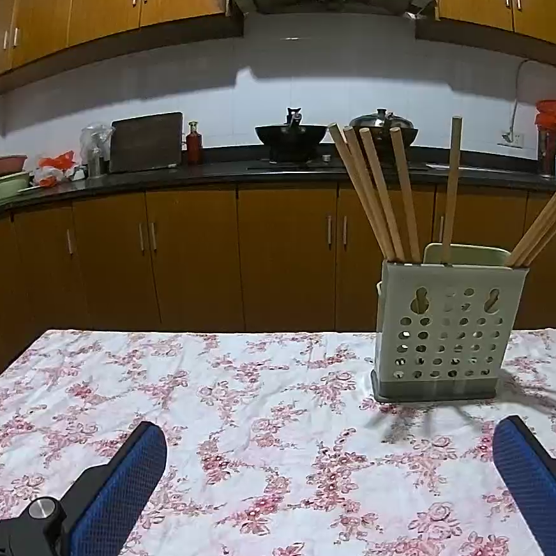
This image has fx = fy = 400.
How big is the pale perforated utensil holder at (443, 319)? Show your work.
Actual size ≈ 15.7 cm
Edges: (443, 400), (455, 244)
Size in the image = sqrt((455 - 443)^2 + (400 - 244)^2) = 156 px
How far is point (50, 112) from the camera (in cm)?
167.4
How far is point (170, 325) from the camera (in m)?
1.620
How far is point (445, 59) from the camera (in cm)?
171.0
